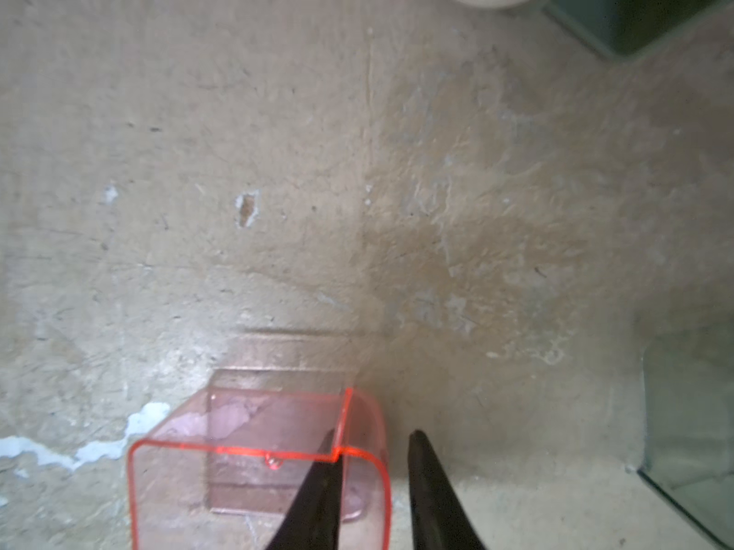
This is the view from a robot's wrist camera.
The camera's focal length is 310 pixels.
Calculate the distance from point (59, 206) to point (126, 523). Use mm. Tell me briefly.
About 98 millimetres apart.
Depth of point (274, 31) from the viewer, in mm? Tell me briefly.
Around 84 millimetres.
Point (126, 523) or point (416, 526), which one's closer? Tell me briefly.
That would be point (416, 526).
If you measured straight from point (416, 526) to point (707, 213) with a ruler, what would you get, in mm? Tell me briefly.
Just about 125 millimetres.
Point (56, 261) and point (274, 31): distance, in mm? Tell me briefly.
They're about 88 millimetres apart.
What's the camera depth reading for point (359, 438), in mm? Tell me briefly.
It's 99 millimetres away.
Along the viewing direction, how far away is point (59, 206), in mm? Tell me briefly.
I'd estimate 90 millimetres.
